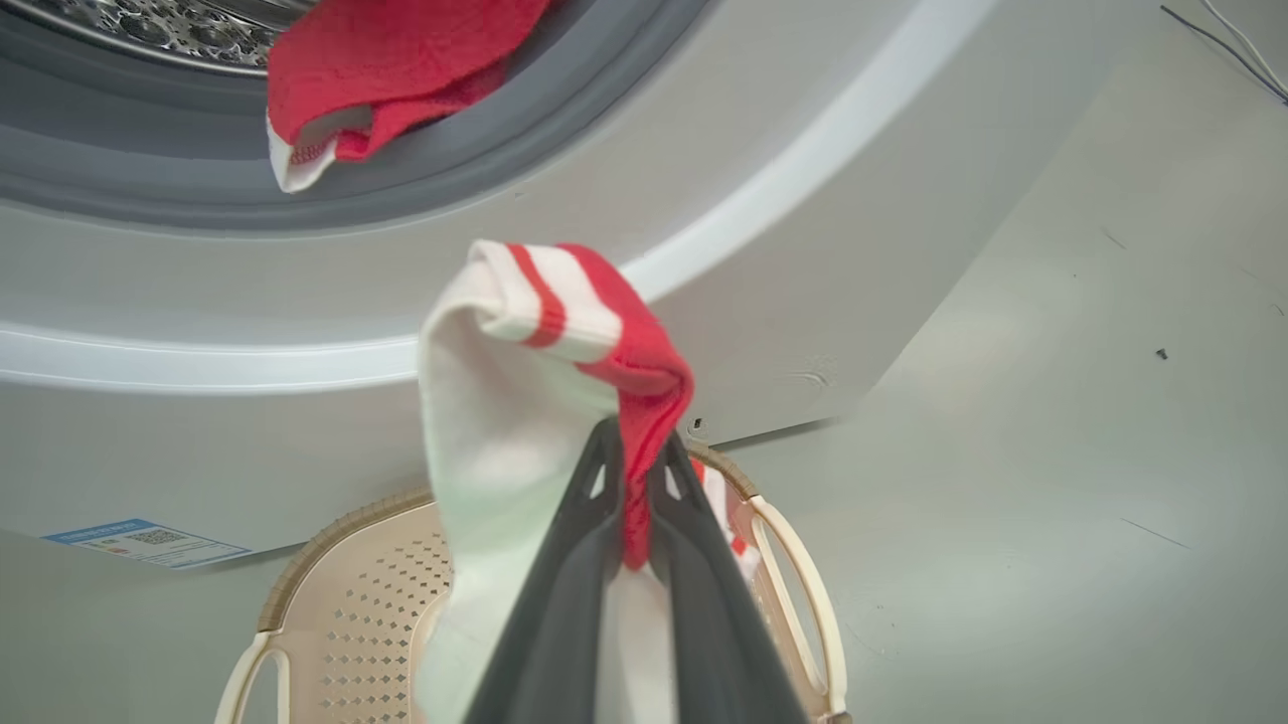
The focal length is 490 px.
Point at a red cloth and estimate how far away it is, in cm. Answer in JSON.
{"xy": [399, 56], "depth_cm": 15.0}
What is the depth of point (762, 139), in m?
0.190
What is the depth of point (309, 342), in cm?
23.0
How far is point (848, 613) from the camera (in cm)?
41.4
